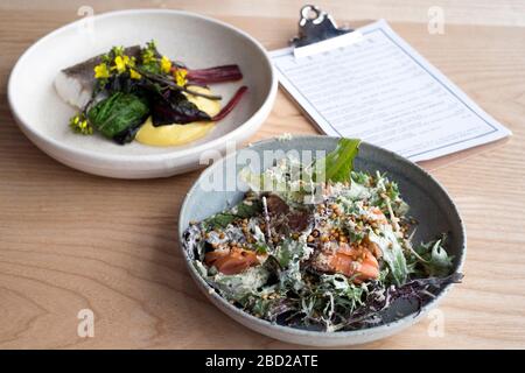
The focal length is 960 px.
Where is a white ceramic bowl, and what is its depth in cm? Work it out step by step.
Location: (174, 44)
Opposite edges: (11, 103), (274, 75)
Size in the image = sqrt((274 - 11)^2 + (103 - 75)^2) = 264 px
Real size ≈ 24.6 cm
Distance from the camera = focal length * real size / size in the image = 960 * 24.6 / 264 = 89.5 cm
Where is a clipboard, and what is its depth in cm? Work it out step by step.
Location: (427, 72)
Opposite edges: (289, 42), (490, 147)
Size in the image = sqrt((490 - 289)^2 + (147 - 42)^2) = 227 px
Real size ≈ 21.2 cm
Distance from the camera = focal length * real size / size in the image = 960 * 21.2 / 227 = 89.7 cm
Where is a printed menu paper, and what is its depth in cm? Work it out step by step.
Location: (385, 97)
Opposite edges: (271, 55), (504, 136)
Size in the image = sqrt((504 - 271)^2 + (136 - 55)^2) = 247 px
Real size ≈ 23.0 cm
Distance from the camera = focal length * real size / size in the image = 960 * 23.0 / 247 = 89.4 cm
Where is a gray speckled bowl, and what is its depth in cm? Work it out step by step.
Location: (368, 160)
Opposite edges: (179, 237), (463, 230)
Size in the image = sqrt((463 - 179)^2 + (237 - 230)^2) = 284 px
Real size ≈ 22.1 cm
Distance from the camera = focal length * real size / size in the image = 960 * 22.1 / 284 = 74.7 cm
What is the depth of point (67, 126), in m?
0.856
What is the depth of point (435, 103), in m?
0.890
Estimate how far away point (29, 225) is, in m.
0.769
